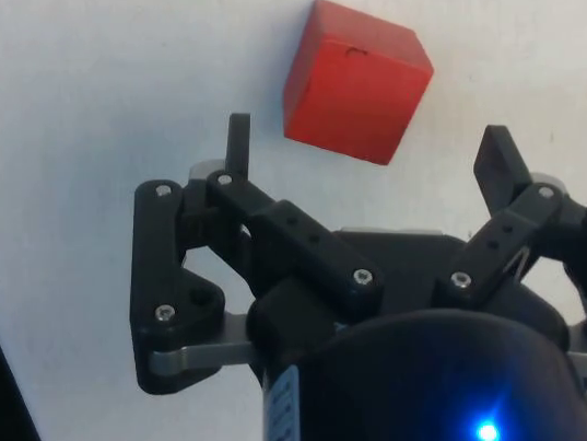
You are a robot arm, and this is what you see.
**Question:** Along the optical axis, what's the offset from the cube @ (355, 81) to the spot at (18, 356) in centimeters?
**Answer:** roughly 15.1 cm

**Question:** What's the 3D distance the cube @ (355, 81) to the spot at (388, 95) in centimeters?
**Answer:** roughly 1.6 cm

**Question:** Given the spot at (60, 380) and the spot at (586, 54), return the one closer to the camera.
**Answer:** the spot at (586, 54)

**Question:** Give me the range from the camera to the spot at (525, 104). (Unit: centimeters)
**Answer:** roughly 34.0 cm

